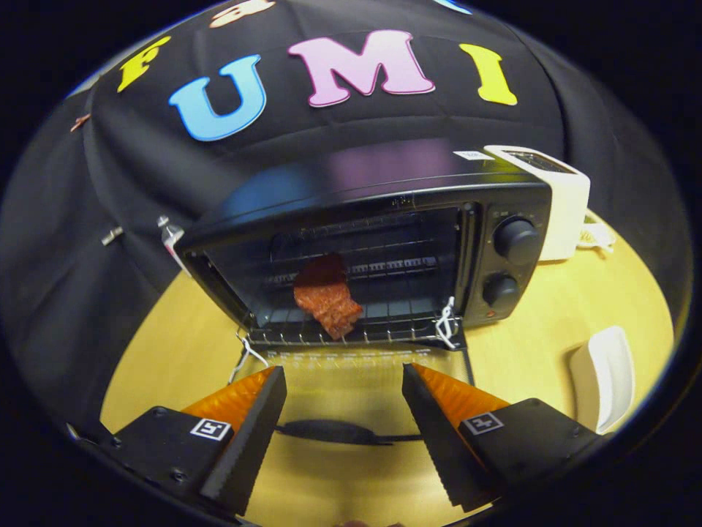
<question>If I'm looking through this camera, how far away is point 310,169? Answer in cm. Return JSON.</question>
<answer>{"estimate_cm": 25.4}</answer>
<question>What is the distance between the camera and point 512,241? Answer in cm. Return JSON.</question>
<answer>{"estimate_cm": 14.7}</answer>
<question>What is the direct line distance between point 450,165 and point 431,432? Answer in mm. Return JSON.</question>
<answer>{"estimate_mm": 206}</answer>
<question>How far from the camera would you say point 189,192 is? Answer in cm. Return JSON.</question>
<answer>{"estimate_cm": 62.5}</answer>
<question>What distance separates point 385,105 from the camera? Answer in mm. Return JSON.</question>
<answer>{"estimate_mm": 513}</answer>
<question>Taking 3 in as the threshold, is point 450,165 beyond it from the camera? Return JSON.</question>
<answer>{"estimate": true}</answer>
